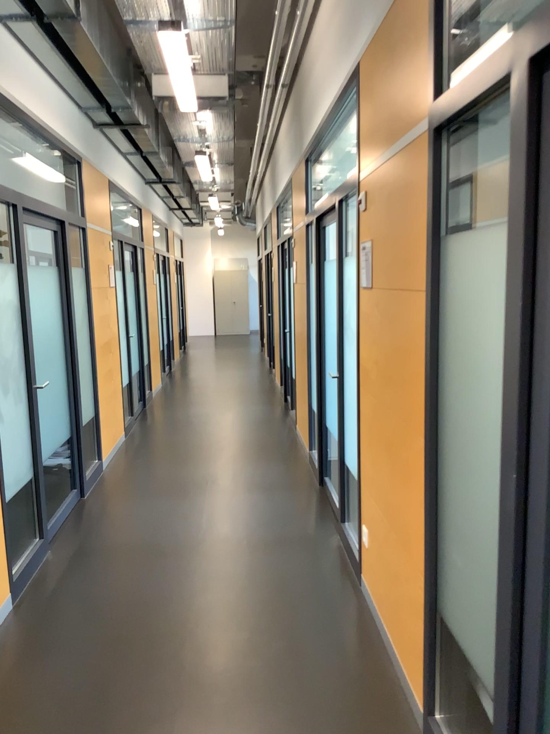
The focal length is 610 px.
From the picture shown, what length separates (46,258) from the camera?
392 cm

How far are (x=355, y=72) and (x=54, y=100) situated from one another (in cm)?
219

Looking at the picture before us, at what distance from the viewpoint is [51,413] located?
4.07m

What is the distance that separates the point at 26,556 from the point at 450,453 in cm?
239

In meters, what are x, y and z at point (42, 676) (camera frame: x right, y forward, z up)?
(-0.95, 2.51, -1.31)

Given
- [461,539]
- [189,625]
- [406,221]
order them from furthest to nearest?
[189,625] → [406,221] → [461,539]

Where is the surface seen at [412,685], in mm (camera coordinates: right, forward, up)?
(518, 2271, -1219)

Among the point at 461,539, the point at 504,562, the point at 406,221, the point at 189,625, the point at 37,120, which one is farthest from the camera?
the point at 37,120

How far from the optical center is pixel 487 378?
152 cm

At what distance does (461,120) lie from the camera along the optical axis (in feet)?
6.08

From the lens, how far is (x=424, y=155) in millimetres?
1914

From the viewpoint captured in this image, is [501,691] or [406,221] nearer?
[501,691]

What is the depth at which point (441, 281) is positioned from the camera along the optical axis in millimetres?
1932

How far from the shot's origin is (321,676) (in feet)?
8.12

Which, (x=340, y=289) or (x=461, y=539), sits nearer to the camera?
(x=461, y=539)

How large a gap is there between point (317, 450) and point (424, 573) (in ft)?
9.13

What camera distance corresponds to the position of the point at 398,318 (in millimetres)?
2332

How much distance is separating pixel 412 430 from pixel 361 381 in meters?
0.79

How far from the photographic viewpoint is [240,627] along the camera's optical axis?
112 inches

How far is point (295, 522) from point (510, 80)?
3.28 meters

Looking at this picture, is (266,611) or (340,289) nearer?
(266,611)

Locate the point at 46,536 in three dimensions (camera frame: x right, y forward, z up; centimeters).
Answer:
(-138, 368, -107)

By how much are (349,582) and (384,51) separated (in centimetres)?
253
